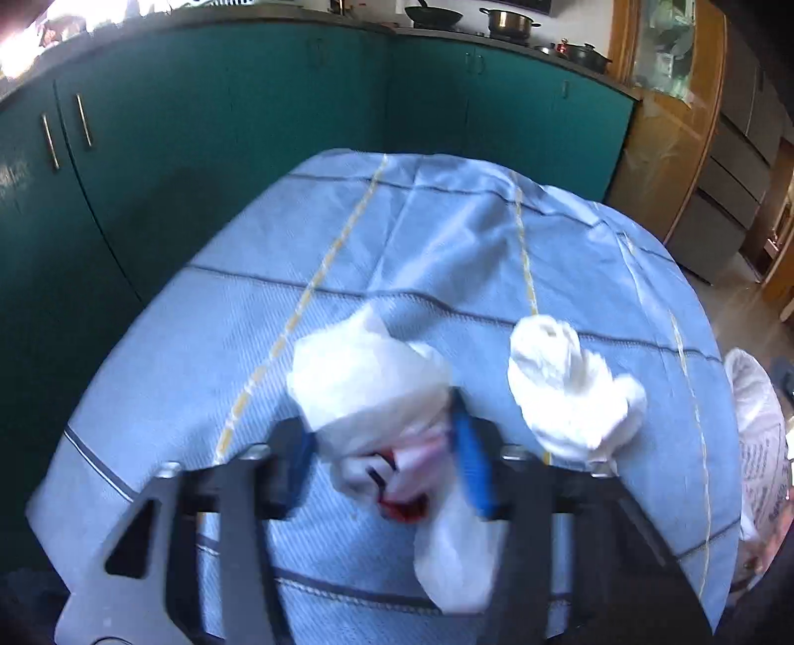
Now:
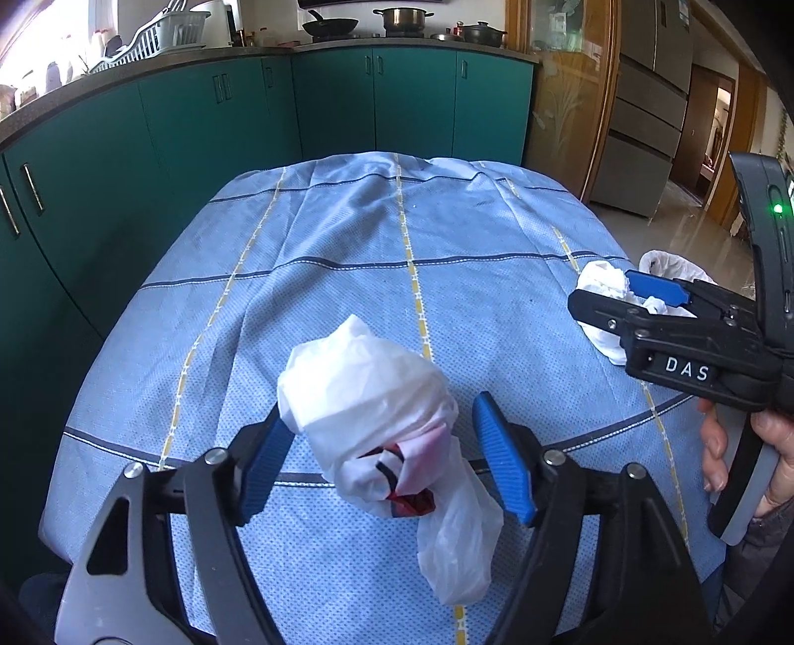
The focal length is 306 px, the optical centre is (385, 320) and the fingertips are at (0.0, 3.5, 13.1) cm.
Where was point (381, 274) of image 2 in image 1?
[503, 337]
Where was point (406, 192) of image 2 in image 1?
[527, 225]
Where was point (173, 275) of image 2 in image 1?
[230, 262]
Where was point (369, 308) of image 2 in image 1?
[489, 382]
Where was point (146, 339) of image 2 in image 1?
[183, 348]
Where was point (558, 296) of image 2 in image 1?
[669, 405]
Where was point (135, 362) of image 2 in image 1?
[164, 378]
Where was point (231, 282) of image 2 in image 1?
[307, 296]
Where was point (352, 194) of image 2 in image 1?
[469, 213]
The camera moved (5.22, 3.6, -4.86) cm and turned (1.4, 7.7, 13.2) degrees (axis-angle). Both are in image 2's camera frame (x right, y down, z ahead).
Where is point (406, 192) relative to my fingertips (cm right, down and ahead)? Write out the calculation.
Match in image 1: (527, 225)
Lens distortion: too large to triangulate
Estimated depth: about 32.3 cm
Right of the camera: about 2.4 cm
Down from the camera: about -14.4 cm
Offset = (right, down, depth) - fingertips = (2.4, -14.4, 32.3) - (0.0, 3.5, 13.1) = (2.4, -17.9, 19.2) cm
Between the fingers? no
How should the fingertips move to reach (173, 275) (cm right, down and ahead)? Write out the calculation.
Match in image 1: (230, 262)
Lens distortion: too large to triangulate
Estimated depth: about 24.0 cm
Right of the camera: about -20.4 cm
Down from the camera: about -4.3 cm
Offset = (right, down, depth) - fingertips = (-20.4, -4.3, 24.0) - (0.0, 3.5, 13.1) = (-20.4, -7.8, 10.9) cm
Between the fingers? no
